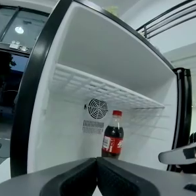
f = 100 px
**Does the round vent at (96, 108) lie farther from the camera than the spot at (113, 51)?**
Yep.

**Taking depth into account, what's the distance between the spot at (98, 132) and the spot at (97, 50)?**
0.283m.

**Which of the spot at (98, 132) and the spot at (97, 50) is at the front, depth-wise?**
The spot at (97, 50).

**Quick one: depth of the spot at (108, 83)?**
0.204m.

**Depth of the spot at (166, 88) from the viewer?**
0.326m.

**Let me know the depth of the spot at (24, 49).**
2.594m.

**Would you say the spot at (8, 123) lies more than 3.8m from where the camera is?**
Nope.

